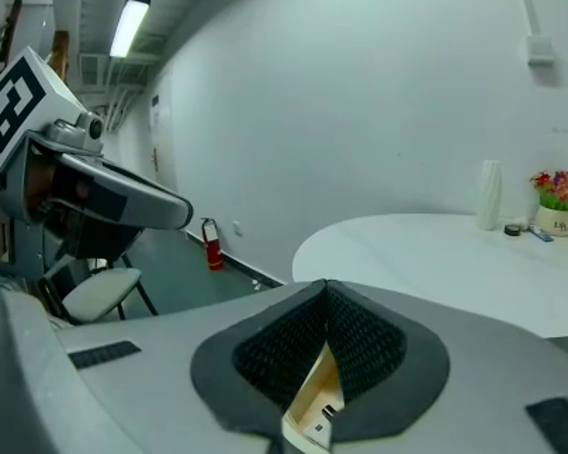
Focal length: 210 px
Estimate, in the real 3D scene, the distance from the surface at (165, 100) to the surface at (498, 229). Answer in m.
3.33 m or so.

what is the distance from camera to the surface at (168, 103) minus the distance to the surface at (169, 298)
Answer in m.
The surface at (168, 103) sits 0.64 m further back.

Is the surface at (204, 7) at a shallower depth than the surface at (284, 0)? Write 1 for yes and 0 for no.
0

Who's closer to the camera, the surface at (165, 100) or the surface at (498, 229)?
It looks like the surface at (498, 229) is nearer.

